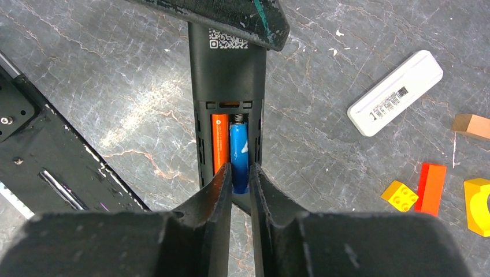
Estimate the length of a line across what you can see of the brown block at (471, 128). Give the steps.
Real size ≈ 2.8 cm
Edges: (469, 136), (476, 115)
Apparent size = √((476 - 469)² + (136 - 115)²) = 22 px
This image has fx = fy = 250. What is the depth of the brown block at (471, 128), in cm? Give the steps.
Depth = focal length · real size / apparent size = 250 · 2.8 / 22 = 31.8 cm
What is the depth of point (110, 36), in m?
0.32
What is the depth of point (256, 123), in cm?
14.2
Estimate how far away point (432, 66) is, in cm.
32.1
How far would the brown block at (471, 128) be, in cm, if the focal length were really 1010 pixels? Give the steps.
Depth = focal length · real size / apparent size = 1010 · 2.8 / 22 = 128.5 cm
